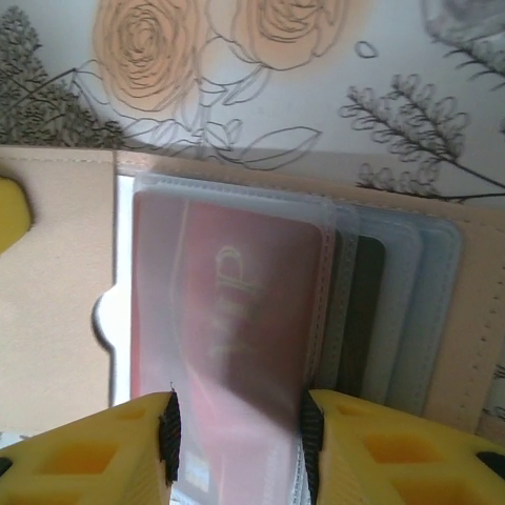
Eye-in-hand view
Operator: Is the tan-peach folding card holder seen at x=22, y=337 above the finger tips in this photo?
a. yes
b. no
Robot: a.
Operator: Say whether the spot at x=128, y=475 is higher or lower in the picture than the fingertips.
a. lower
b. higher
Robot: a.
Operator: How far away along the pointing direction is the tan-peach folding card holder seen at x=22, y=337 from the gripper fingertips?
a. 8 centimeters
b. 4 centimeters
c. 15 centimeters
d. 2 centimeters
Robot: b.
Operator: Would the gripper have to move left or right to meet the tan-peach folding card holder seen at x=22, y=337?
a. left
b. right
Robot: a.
